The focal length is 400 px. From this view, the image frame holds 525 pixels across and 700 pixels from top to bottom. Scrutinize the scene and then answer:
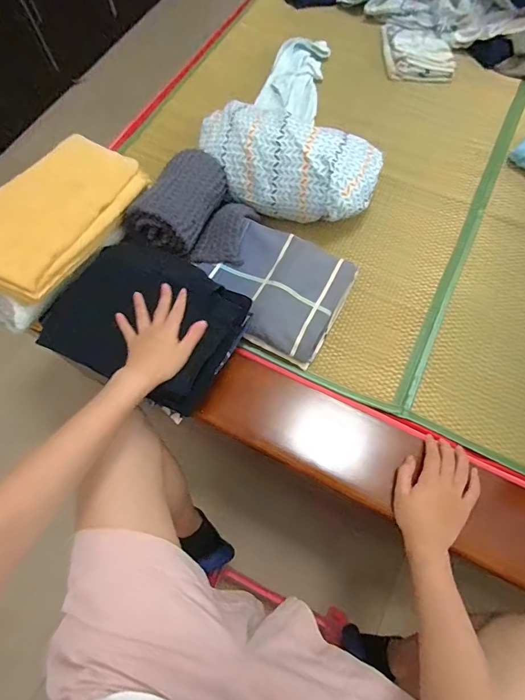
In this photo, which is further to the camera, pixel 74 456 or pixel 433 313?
pixel 433 313

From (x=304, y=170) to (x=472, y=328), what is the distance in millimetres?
384

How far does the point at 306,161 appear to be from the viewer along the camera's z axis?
65.8 cm

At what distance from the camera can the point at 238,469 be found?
102.0 centimetres

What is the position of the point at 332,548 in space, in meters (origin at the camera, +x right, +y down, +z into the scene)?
(0.174, 0.492, 0.992)

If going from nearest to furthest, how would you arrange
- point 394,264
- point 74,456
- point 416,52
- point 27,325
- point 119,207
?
point 74,456, point 27,325, point 119,207, point 394,264, point 416,52

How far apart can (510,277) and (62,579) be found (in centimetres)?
80.9

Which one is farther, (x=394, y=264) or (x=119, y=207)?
(x=394, y=264)

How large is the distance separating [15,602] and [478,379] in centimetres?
68.3

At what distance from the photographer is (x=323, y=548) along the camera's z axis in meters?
1.00

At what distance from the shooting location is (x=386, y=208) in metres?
0.78

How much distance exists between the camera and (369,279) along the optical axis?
0.72 m

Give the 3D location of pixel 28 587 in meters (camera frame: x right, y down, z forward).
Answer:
(-0.260, 0.263, 0.443)

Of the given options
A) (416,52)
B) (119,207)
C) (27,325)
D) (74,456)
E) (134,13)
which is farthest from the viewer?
(134,13)

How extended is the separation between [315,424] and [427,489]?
0.17 meters

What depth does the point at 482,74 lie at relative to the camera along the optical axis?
36.37 inches

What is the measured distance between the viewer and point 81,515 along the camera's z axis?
48.8 cm

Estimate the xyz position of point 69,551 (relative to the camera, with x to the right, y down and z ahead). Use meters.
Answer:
(-0.230, 0.240, 0.477)

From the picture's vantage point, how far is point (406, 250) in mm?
740

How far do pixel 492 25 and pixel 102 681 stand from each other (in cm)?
134.6

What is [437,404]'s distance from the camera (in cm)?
61.3

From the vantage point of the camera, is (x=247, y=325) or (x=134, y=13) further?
(x=134, y=13)

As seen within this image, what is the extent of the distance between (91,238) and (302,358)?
0.37 meters
